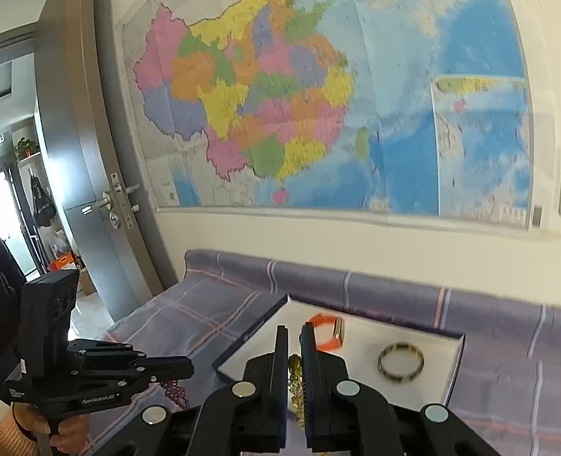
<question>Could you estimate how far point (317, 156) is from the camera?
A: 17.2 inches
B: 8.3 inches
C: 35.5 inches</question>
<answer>A</answer>
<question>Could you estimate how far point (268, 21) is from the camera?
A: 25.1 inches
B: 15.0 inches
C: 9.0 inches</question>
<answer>B</answer>
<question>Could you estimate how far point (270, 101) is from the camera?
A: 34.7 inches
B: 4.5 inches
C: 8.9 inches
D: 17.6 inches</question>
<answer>D</answer>
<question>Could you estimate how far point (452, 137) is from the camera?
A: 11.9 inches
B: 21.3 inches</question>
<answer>A</answer>
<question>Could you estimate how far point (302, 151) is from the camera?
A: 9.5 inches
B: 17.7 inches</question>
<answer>B</answer>
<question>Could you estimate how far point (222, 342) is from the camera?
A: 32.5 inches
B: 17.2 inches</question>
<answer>B</answer>
